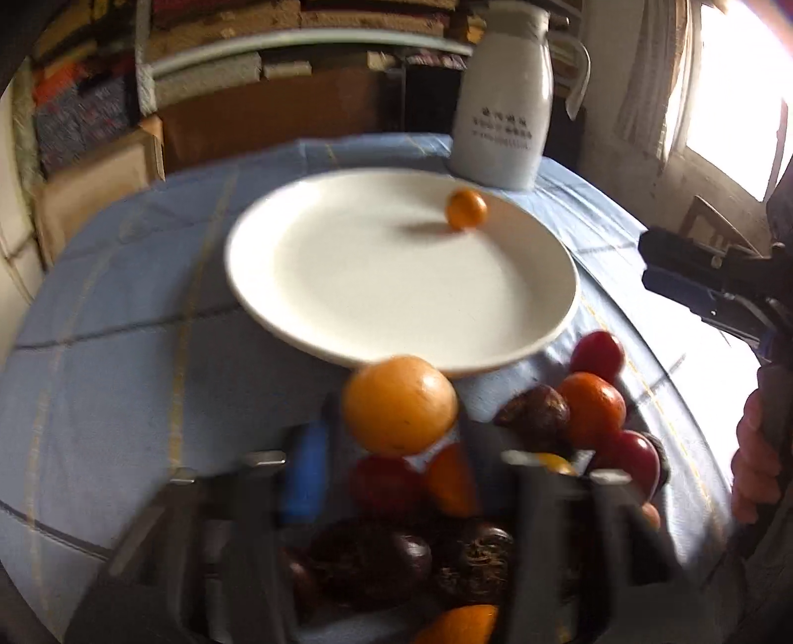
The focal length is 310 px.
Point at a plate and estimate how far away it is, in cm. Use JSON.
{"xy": [351, 264], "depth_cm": 22.3}
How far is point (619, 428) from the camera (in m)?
0.112
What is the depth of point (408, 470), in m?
0.111
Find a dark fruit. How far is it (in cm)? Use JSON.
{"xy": [370, 564], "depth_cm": 8.5}
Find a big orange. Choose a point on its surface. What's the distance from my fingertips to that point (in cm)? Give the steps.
Where the fingertips would meet: pixel (391, 405), depth ~ 13.1 cm
Big orange: pixel (397, 403), depth ~ 9.4 cm
Forward = object depth - fingertip depth = 9.4 - 13.1 = -3.7 cm
Right of the fingertips ~ 0.2 cm
Down from the fingertips ~ -1.0 cm
Distance = sqrt(forward**2 + right**2 + down**2) = sqrt((-3.7)**2 + 0.2**2 + (-1.0)**2) = 3.8 cm
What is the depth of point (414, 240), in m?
0.251
